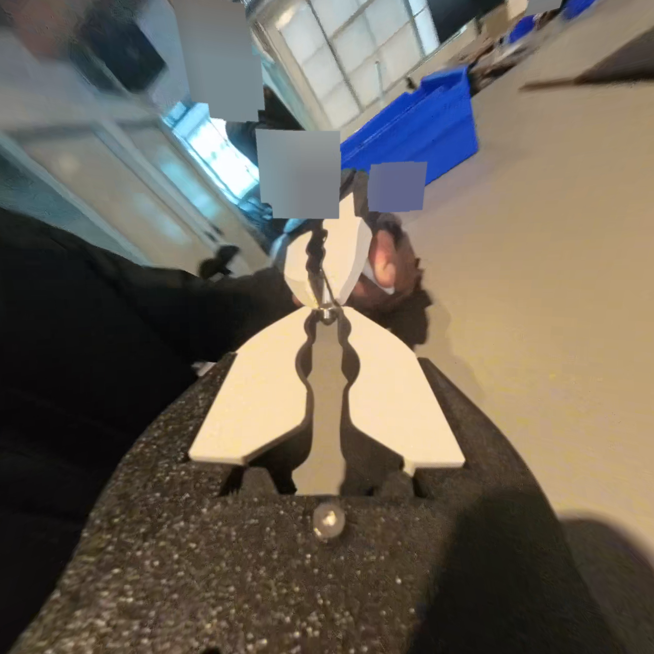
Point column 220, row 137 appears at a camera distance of 160.2 inches.
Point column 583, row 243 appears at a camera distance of 7.8 inches.
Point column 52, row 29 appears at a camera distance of 85.0 inches.
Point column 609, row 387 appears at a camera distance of 5.3 inches.
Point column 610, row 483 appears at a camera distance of 4.5 inches.
